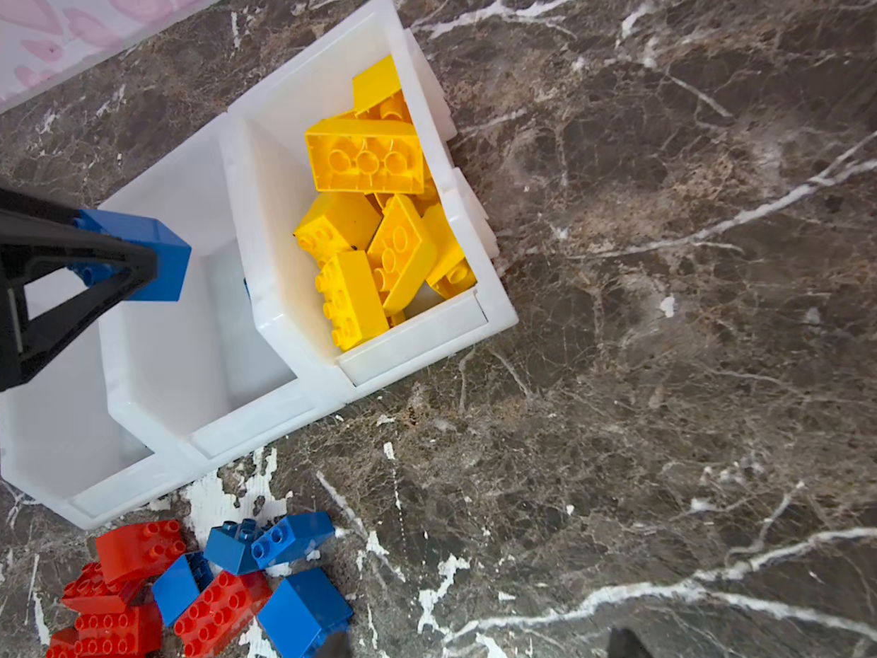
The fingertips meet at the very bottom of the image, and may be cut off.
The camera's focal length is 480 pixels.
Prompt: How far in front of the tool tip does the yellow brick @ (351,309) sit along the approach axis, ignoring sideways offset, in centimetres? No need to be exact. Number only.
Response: 20

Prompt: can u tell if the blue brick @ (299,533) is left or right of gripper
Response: left

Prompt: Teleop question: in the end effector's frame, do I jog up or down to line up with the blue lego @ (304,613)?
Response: down

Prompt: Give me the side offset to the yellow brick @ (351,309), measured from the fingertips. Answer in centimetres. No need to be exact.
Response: left: 7

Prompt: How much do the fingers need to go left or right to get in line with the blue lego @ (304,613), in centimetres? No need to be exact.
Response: left: 10

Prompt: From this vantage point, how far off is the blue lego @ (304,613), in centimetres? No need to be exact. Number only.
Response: 28

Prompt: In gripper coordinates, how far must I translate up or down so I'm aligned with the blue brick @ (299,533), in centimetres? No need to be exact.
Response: down: 12

